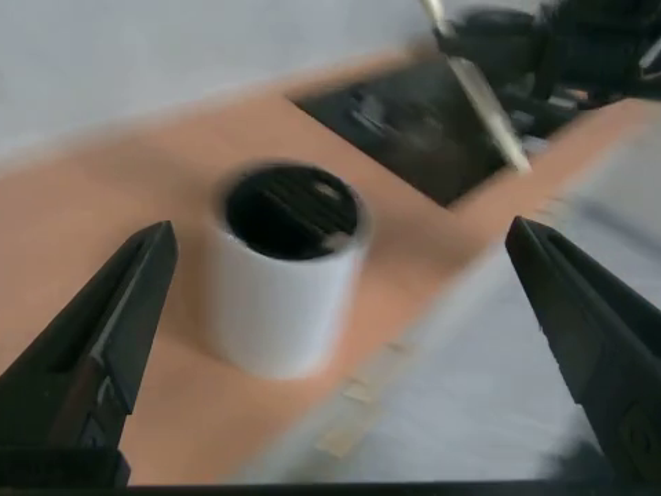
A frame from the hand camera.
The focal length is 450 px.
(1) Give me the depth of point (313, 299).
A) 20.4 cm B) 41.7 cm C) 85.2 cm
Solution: B) 41.7 cm
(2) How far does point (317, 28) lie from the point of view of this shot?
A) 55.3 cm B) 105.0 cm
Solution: B) 105.0 cm
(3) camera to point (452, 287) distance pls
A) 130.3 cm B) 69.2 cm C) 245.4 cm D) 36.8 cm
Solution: B) 69.2 cm
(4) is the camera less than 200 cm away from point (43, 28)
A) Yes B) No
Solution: A) Yes
